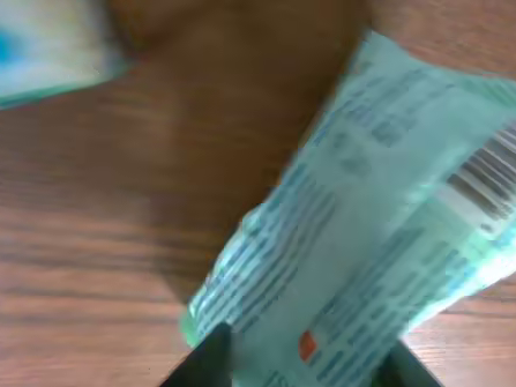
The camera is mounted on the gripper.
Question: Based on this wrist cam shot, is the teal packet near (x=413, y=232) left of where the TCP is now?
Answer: No

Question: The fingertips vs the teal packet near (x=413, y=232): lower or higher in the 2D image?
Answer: Lower

